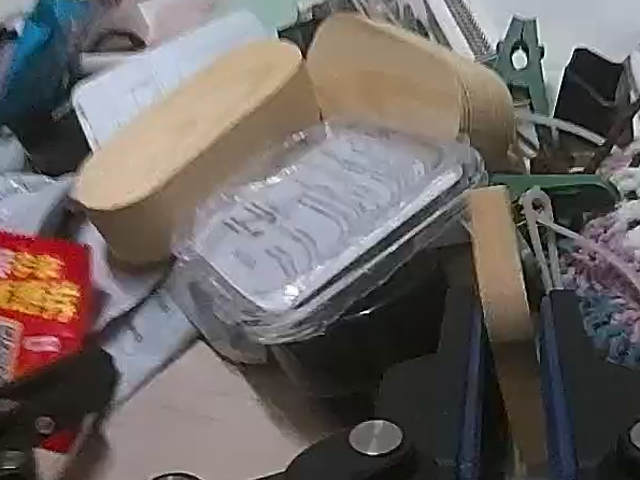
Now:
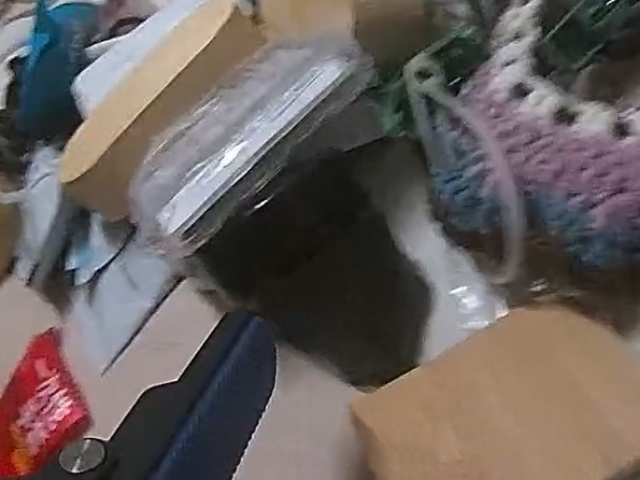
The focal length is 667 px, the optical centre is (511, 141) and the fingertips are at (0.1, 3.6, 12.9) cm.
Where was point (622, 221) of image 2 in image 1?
out of view
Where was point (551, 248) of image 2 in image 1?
out of view
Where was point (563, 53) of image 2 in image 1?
out of view
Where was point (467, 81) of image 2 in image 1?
[591, 225]
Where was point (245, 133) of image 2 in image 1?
[354, 225]
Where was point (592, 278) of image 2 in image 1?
out of view
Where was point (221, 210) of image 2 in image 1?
[339, 302]
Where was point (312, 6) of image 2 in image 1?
[396, 95]
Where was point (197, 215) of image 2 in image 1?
[312, 302]
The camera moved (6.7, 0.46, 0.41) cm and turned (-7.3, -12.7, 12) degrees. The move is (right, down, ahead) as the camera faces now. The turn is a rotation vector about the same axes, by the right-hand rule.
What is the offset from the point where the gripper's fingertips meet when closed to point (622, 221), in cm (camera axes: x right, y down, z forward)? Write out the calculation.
In image 1: out of view, so can't triangulate
Depth ≈ 12.1 cm
Right of the camera = (x − centre x) × depth ÷ focal length = (622 − 511) × 12.1 ÷ 667 = 2.0 cm
Down from the camera = (y − centre y) × depth ÷ focal length = (221 − 141) × 12.1 ÷ 667 = 1.5 cm
From the fingertips = (right, down, depth) − fingertips = (2.0, 1.5, 12.1) − (0.1, 3.6, 12.9) = (1.9, -2.1, -0.8) cm
Between the fingers? no
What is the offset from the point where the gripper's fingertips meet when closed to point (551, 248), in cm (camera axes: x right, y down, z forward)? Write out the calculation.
In image 1: out of view, so can't triangulate
Depth ≈ 12.3 cm
Right of the camera = (x − centre x) × depth ÷ focal length = (551 − 511) × 12.3 ÷ 667 = 0.7 cm
Down from the camera = (y − centre y) × depth ÷ focal length = (248 − 141) × 12.3 ÷ 667 = 2.0 cm
From the fingertips = (right, down, depth) − fingertips = (0.7, 2.0, 12.3) − (0.1, 3.6, 12.9) = (0.6, -1.6, -0.6) cm
Between the fingers? maybe
